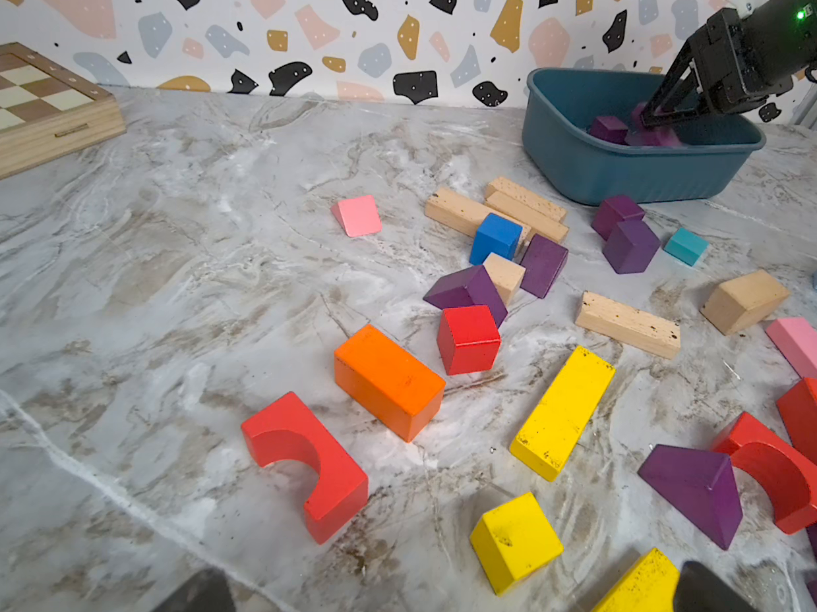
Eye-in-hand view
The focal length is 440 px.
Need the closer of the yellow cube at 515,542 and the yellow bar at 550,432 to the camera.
the yellow cube

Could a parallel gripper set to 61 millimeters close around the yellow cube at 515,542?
yes

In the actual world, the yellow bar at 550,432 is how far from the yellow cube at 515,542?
69 millimeters

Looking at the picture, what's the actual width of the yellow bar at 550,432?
28 millimeters

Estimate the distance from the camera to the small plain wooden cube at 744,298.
338 millimeters

